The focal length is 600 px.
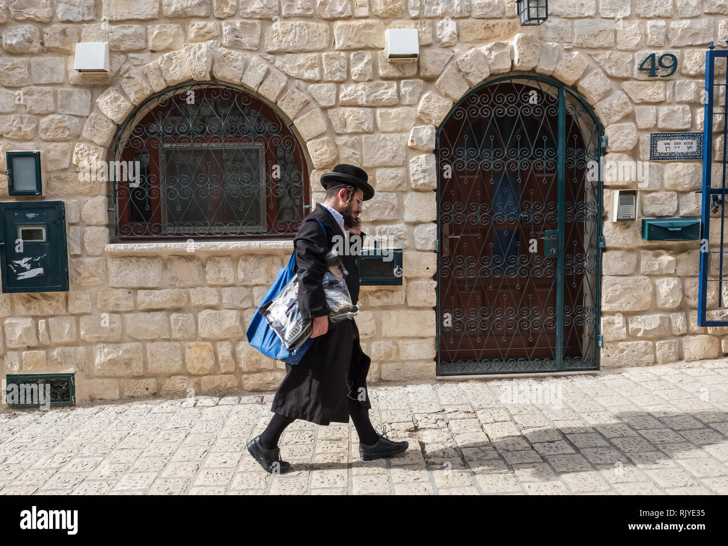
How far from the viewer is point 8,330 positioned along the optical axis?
16.2 feet

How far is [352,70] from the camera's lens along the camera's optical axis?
196 inches

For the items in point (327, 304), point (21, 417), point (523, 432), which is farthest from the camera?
point (21, 417)

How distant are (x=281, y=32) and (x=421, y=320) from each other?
8.67 ft

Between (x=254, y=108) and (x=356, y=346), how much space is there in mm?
2474

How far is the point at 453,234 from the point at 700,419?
2.35 m

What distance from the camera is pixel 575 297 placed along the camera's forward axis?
547 cm

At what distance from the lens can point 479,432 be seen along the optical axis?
4.12 meters

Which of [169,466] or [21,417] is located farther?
[21,417]

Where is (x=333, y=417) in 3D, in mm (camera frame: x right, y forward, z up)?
(-172, 3435, -820)

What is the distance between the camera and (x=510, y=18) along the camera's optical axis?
5015 mm

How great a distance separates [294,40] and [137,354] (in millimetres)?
2904

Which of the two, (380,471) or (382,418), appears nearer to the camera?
(380,471)

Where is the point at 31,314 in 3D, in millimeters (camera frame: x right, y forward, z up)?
(-2739, 4966, -345)

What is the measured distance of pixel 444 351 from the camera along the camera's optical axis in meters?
5.44

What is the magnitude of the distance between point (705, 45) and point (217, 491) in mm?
5181

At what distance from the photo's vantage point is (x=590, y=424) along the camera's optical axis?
416 cm

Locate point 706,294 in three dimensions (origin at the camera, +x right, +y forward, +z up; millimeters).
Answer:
(2983, 5269, -186)

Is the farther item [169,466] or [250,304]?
[250,304]

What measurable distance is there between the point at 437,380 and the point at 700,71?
11.4ft

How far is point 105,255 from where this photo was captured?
496 cm

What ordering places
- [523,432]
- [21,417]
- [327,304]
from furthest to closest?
[21,417] > [523,432] > [327,304]

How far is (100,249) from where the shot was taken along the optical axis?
495 centimetres
